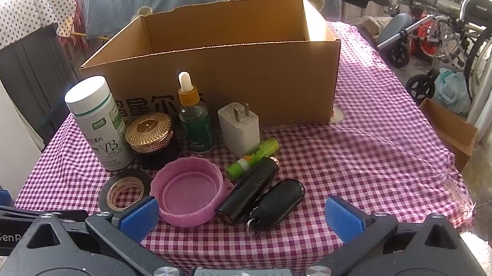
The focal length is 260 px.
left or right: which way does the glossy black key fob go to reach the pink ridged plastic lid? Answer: left
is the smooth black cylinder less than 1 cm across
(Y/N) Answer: N
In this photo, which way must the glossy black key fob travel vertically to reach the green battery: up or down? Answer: up
